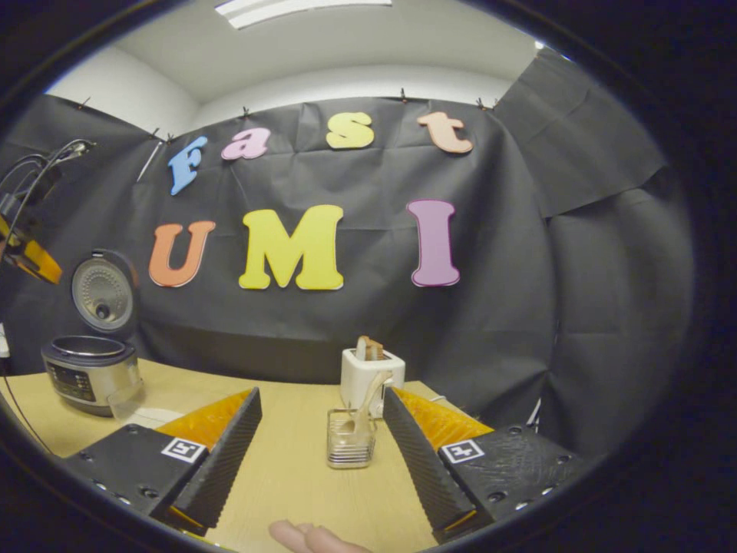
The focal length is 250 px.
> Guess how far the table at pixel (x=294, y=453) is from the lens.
12.6 inches
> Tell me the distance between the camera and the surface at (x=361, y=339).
26.4 inches
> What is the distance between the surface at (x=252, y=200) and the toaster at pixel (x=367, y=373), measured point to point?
31.1 inches
